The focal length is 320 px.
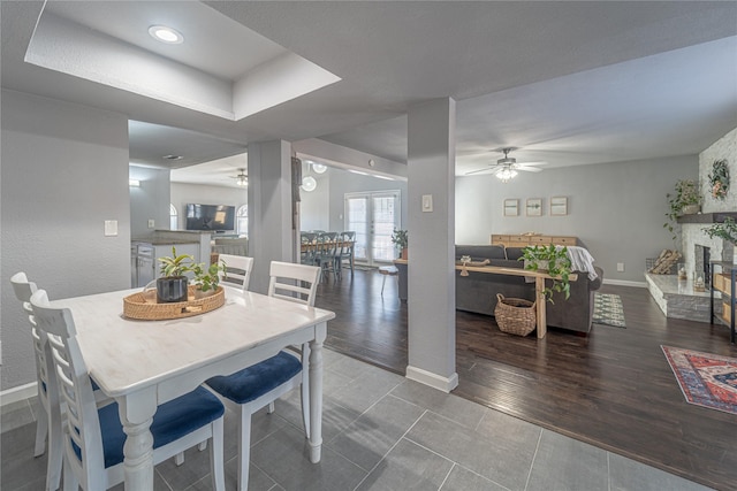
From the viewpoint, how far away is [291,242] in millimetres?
3684

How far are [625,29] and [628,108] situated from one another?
224 centimetres

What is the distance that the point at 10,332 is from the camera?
2.23m

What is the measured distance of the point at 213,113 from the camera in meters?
2.67

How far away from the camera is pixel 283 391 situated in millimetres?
1617

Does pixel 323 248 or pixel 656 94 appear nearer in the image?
pixel 656 94

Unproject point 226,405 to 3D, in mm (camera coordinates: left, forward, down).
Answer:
(940, 2125, 1058)

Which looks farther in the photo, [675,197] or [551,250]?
[675,197]

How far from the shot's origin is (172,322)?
4.88 ft

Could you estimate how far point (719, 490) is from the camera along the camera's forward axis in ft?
4.72

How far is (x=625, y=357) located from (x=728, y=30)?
8.09ft

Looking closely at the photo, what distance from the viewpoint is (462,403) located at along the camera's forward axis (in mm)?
2164

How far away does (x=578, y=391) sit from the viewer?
89.8 inches

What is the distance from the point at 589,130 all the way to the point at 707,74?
1.46 meters

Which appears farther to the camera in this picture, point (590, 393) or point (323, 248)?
point (323, 248)

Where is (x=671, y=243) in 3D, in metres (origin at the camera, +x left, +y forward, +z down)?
(-5.26, 5.57, -0.04)

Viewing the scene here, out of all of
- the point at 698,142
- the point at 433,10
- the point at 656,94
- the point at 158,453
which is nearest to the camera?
the point at 158,453

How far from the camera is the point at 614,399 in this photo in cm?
217

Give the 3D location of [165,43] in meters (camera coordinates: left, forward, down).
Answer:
(1.37, 2.17, -1.37)

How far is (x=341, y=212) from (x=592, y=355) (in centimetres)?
700

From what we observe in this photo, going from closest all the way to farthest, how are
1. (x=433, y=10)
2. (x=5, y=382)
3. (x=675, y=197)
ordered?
(x=433, y=10), (x=5, y=382), (x=675, y=197)

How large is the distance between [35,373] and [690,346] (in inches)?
215

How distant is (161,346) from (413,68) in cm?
188
